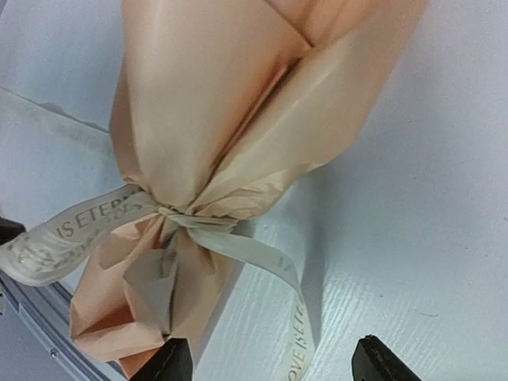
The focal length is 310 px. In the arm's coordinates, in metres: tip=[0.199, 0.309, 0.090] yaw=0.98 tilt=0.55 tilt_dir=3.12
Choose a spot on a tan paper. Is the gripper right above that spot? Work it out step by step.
Tan paper: pixel (251, 81)
Going straight down, the gripper lands at: (323, 280)
Gap right in the image: about -0.020 m
Gap up in the image: about 0.100 m
Image right, in the arm's axes = (cos(yaw), sin(yaw)) = (cos(0.98), sin(0.98)) = (0.557, 0.830)
Image up, in the arm's axes = (-sin(yaw), cos(yaw)) = (-0.830, 0.557)
Move = gap right * image right + gap up * image up = -0.020 * (0.557, 0.830) + 0.100 * (-0.830, 0.557) = (-0.094, 0.039) m
Target = tip + move = (0.199, 0.309) + (-0.094, 0.039) = (0.105, 0.348) m
Length of the move = sqrt((-0.094)^2 + 0.039^2) = 0.102 m
Lined up (within 0.02 m)? 0.102 >= 0.02, so no
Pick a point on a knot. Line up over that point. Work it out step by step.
Knot: pixel (192, 222)
Going straight down, the gripper lands at: (323, 280)
Gap right in the image: about -0.056 m
Gap up in the image: about 0.038 m
Image right, in the arm's axes = (cos(yaw), sin(yaw)) = (cos(0.98), sin(0.98)) = (0.557, 0.830)
Image up, in the arm's axes = (-sin(yaw), cos(yaw)) = (-0.830, 0.557)
Move = gap right * image right + gap up * image up = -0.056 * (0.557, 0.830) + 0.038 * (-0.830, 0.557) = (-0.063, -0.025) m
Target = tip + move = (0.199, 0.309) + (-0.063, -0.025) = (0.136, 0.284) m
Length of the move = sqrt((-0.063)^2 + (-0.025)^2) = 0.068 m
Lined up to begin with (within 0.02 m)? 0.068 >= 0.02, so no
